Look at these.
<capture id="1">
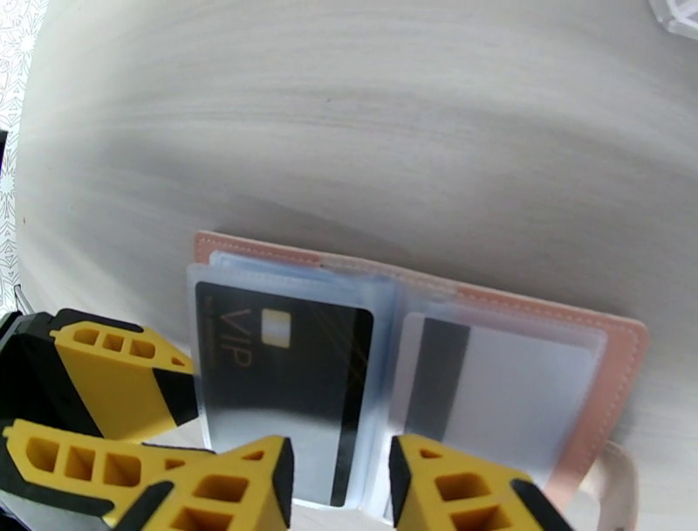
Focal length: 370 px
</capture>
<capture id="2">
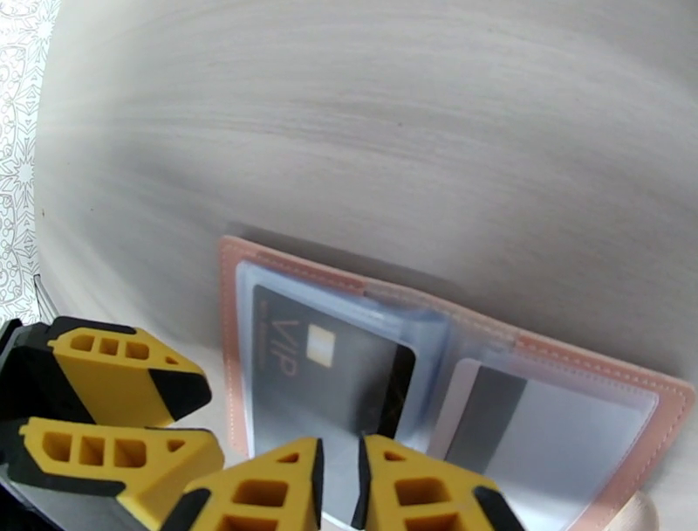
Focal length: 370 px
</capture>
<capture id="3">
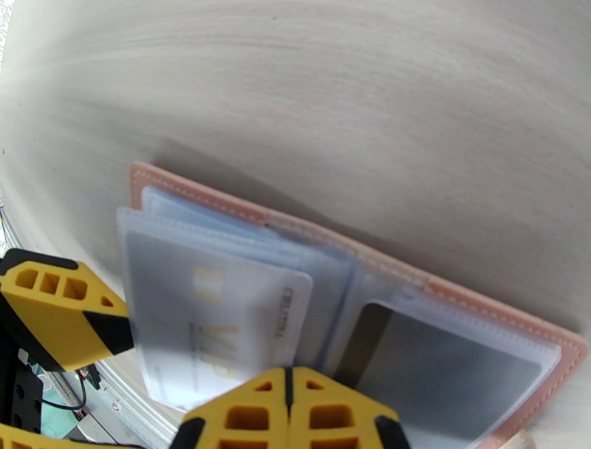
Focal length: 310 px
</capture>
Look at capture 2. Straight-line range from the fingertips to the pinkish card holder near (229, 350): 7.7 cm.
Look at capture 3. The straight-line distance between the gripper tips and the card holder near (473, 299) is 5.8 cm.
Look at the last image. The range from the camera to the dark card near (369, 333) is 7.4 cm.
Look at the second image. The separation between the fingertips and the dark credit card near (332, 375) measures 2.5 cm.
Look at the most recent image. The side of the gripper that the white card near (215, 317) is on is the left.
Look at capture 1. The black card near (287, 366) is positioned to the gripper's left.
